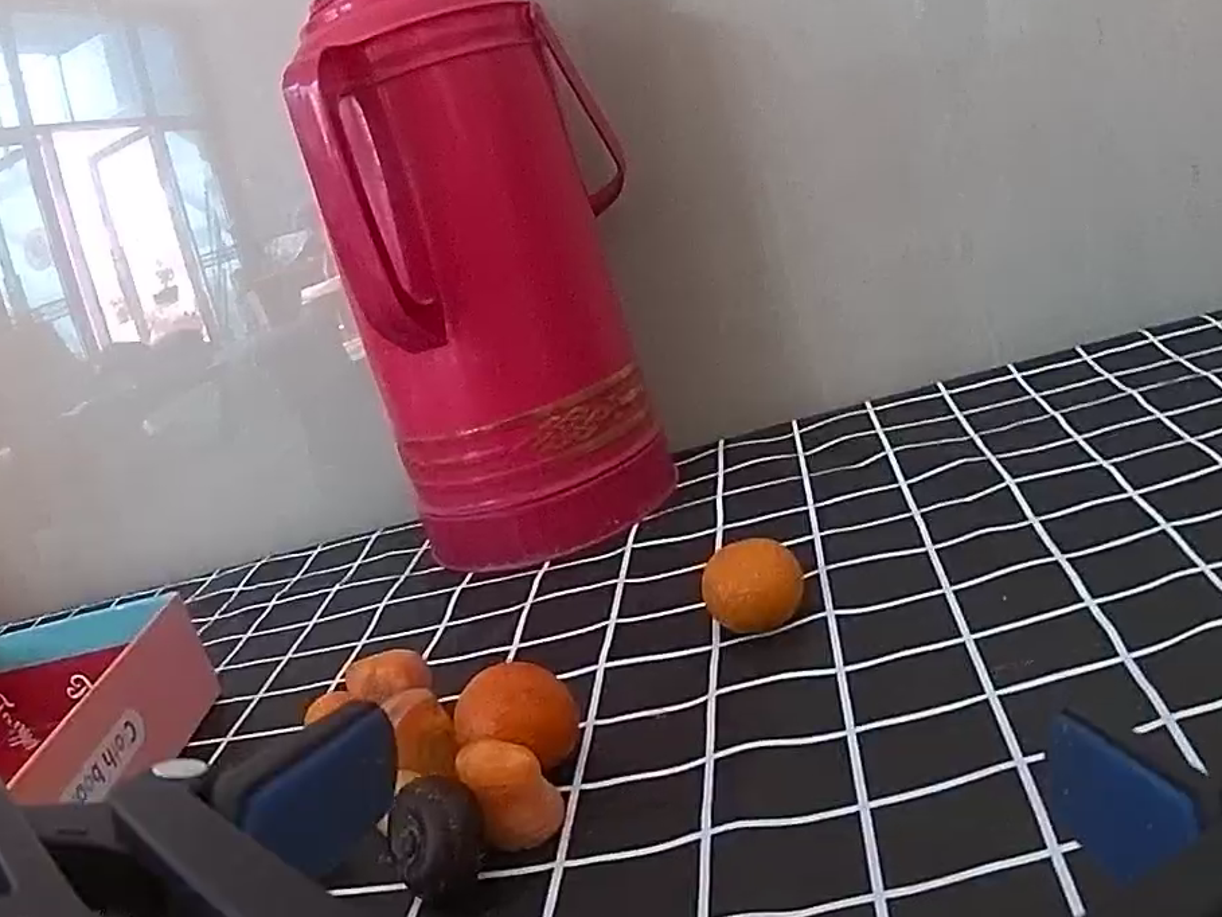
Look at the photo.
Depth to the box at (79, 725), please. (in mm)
324 mm.

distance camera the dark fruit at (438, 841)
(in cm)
26.1 cm.

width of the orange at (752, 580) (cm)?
3.8 cm.

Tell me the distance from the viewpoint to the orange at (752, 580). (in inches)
14.5 in.

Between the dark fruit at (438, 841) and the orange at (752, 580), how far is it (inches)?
6.1 in.

